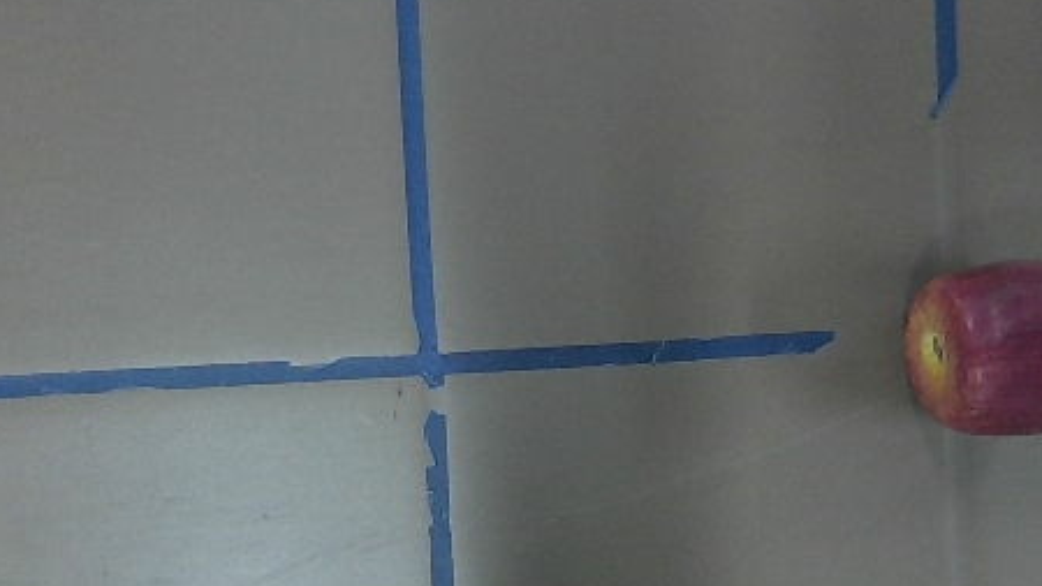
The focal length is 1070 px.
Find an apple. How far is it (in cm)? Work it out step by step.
Pixel: (1008, 343)
Endpoints: (1010, 262), (1010, 434)
Size in the image = 434 - 262 = 172 px
Real size: about 7.0 cm
Depth = focal length * real size / size in the image = 1070 * 7.0 / 172 = 43.5 cm
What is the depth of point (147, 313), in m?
0.480
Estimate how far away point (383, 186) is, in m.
0.481
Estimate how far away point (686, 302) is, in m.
0.488
